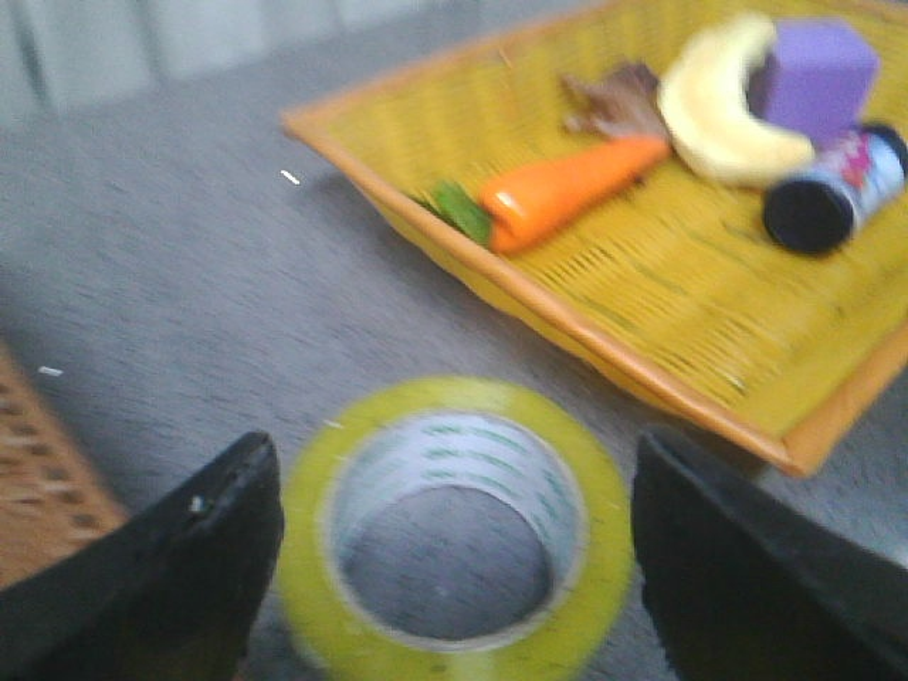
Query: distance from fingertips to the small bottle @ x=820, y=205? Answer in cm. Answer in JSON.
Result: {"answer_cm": 31.7}
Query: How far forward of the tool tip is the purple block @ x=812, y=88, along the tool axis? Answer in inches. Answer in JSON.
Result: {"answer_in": 13.9}
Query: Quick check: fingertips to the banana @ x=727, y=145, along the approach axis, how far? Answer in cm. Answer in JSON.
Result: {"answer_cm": 31.9}
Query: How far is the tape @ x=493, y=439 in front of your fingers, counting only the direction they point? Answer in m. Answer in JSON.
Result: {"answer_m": 0.121}
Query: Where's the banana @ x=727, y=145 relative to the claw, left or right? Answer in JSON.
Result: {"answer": "right"}
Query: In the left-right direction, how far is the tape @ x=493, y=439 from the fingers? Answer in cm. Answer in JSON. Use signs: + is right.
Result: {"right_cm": 1.6}
